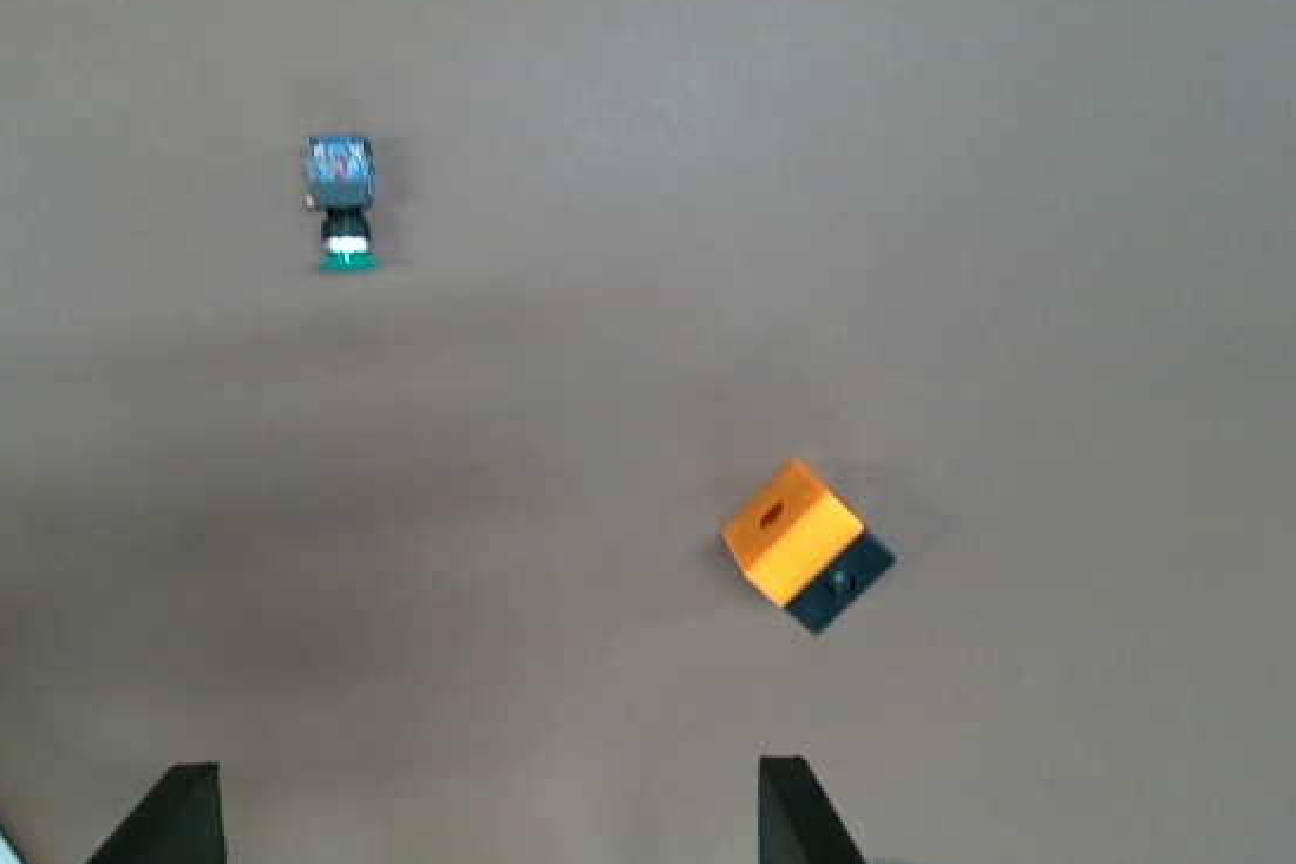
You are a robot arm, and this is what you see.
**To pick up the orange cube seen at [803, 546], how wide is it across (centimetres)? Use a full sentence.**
Side to side, the width of the orange cube seen at [803, 546] is about 9.2 centimetres.

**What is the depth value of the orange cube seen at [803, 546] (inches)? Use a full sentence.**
The camera is separated from the orange cube seen at [803, 546] by 21.8 inches.

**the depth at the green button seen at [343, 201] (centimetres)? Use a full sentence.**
The distance from the camera to the green button seen at [343, 201] is 54.2 centimetres.

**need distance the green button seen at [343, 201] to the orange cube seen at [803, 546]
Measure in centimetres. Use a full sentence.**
The 3D distance between the green button seen at [343, 201] and the orange cube seen at [803, 546] comes to 34.5 centimetres.

